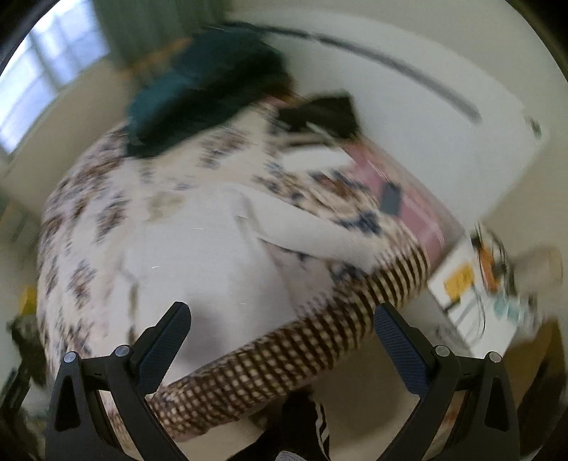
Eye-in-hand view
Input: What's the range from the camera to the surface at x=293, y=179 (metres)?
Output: 0.658 m
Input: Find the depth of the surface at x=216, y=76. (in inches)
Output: 23.8 in
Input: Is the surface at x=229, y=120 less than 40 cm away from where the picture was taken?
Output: no
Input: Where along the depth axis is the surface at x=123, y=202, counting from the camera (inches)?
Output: 27.7 in
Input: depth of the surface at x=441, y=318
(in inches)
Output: 24.2 in
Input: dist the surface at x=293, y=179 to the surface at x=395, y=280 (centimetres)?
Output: 41.6 cm
